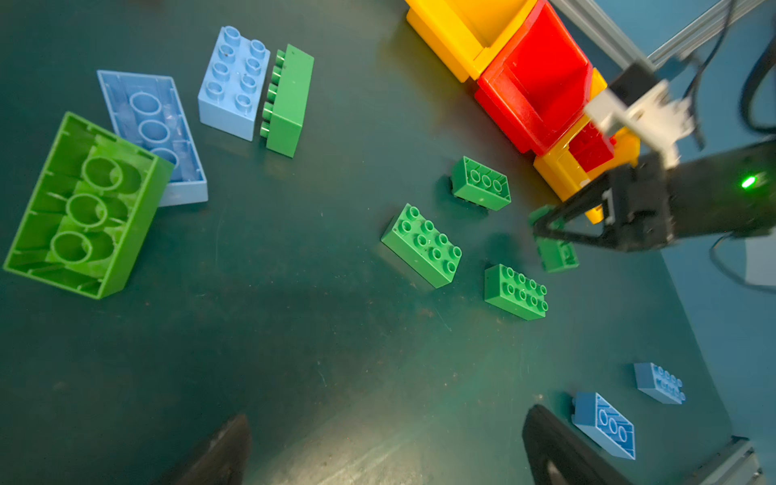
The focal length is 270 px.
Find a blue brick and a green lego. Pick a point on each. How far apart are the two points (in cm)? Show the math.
Blue brick: at (233, 83), depth ≈ 17.5 cm
Green lego: at (284, 106), depth ≈ 17.3 cm
Difference across the image ≈ 3.6 cm
Depth difference = 17.5 − 17.3 = 0.2 cm
Total distance = √(difference across the image² + depth difference²) = √(3.6² + 0.2²) = 3.6 cm
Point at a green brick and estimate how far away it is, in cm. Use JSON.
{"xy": [103, 180], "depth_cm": 11.7}
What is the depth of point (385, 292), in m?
0.208
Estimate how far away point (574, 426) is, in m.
0.266
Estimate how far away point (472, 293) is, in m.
0.254
